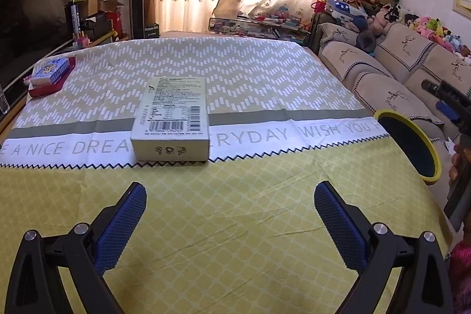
Q1. Check whether the width of the box at [170, 130] is under 5 centimetres.
A1. No.

